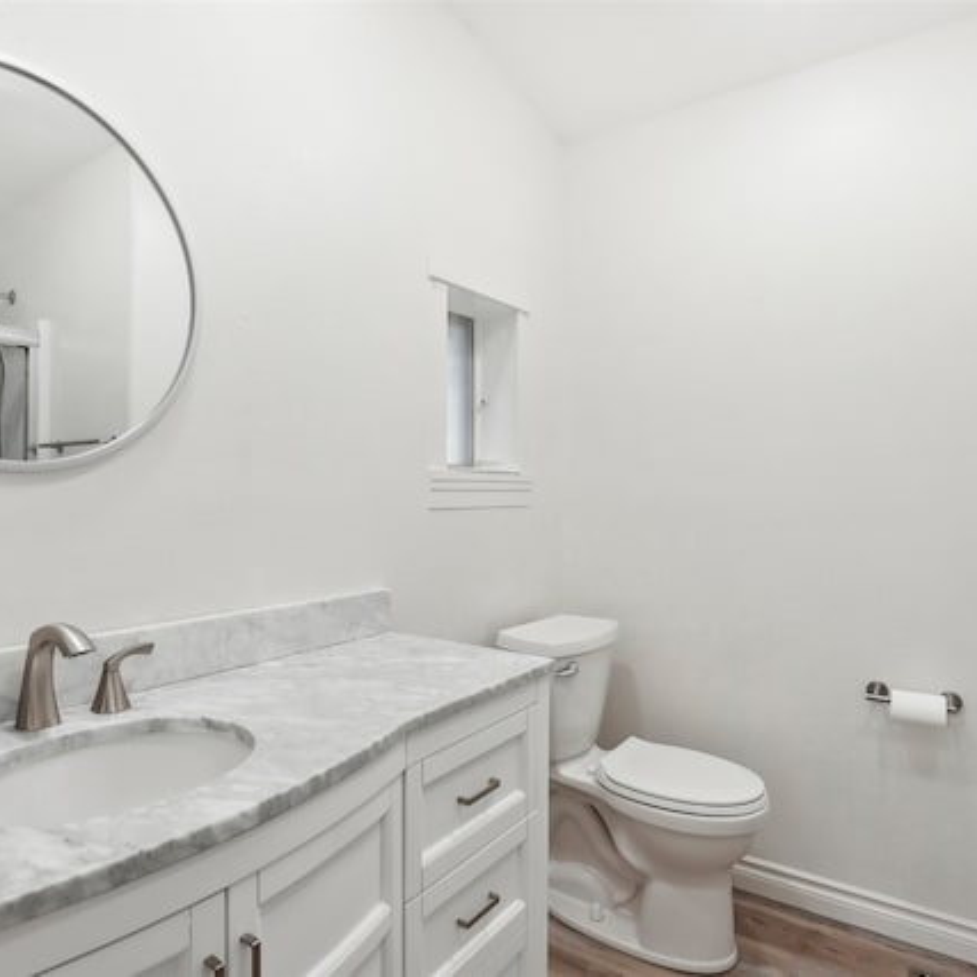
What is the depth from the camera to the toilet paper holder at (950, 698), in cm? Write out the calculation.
Opposite edges: (864, 690), (964, 705)
Real size across the view ≈ 28.4 cm
Size in the image = √((964 - 864)² + (705 - 690)²) = 101 px
Focal length ≈ 660 px
Depth = focal length × real size / size in the image = 660 × 28.4 / 101 = 185.6 cm
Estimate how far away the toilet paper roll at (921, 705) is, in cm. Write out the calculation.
Opposite edges: (888, 702), (948, 712)
Real size across the view ≈ 16.2 cm
Size in the image = √((948 - 888)² + (712 - 702)²) = 61 px
Depth = focal length × real size / size in the image = 660 × 16.2 / 61 = 175.3 cm
